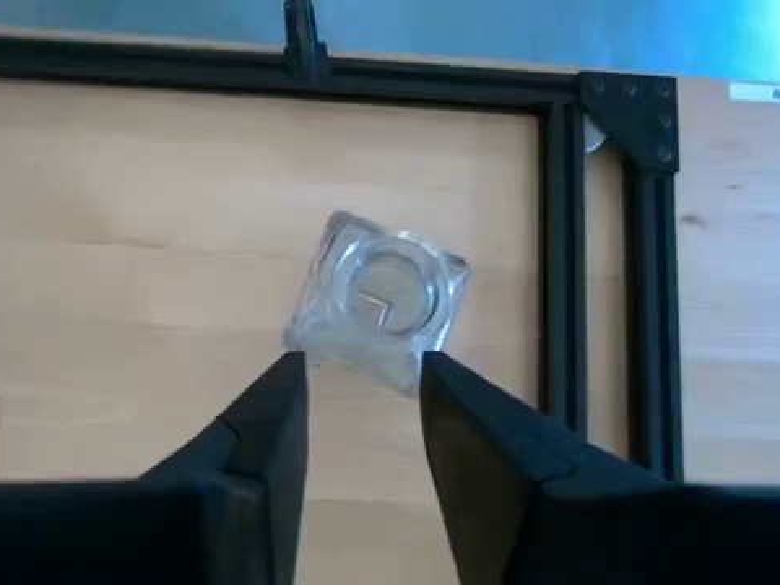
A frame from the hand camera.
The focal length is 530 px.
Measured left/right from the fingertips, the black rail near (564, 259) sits 13 cm to the right.
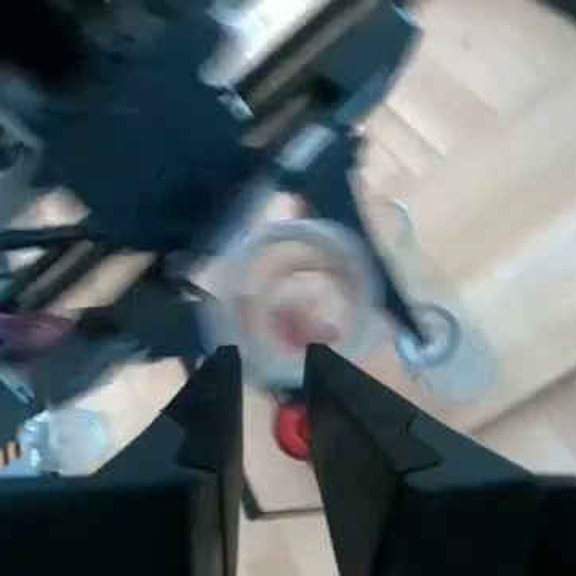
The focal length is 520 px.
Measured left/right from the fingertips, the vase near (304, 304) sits 2 cm to the right.
